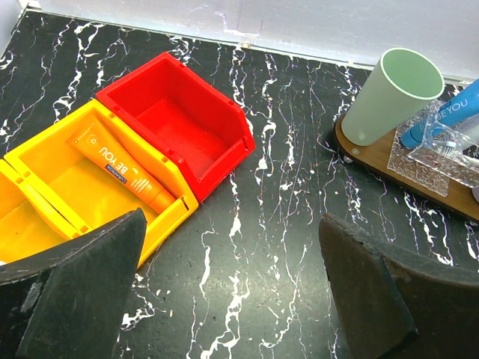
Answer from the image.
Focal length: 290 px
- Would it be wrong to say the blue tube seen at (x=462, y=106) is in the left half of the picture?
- Yes.
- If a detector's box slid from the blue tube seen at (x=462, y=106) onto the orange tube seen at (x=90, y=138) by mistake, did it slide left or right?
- Left.
